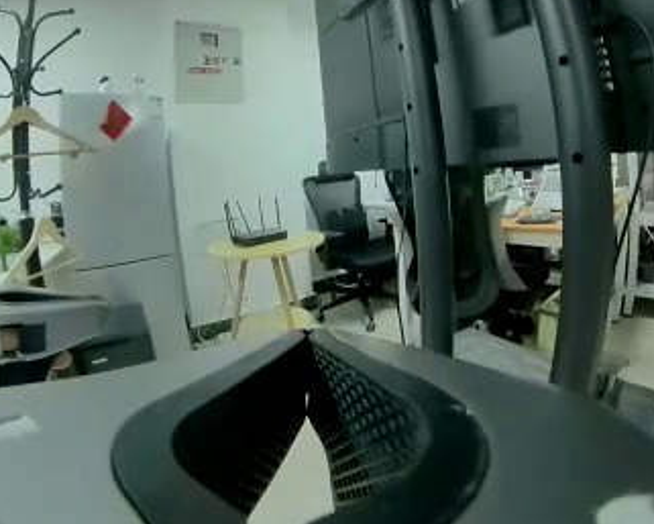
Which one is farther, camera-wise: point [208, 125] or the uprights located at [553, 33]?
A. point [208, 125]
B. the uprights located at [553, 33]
A
